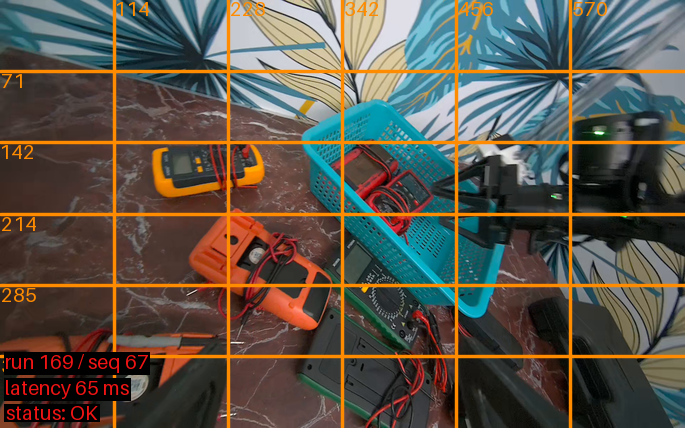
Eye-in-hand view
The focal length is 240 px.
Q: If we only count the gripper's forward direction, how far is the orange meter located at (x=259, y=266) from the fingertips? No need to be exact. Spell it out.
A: one hundred sixty-seven millimetres
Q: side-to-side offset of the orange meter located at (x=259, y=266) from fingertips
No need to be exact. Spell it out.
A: left by ninety-nine millimetres
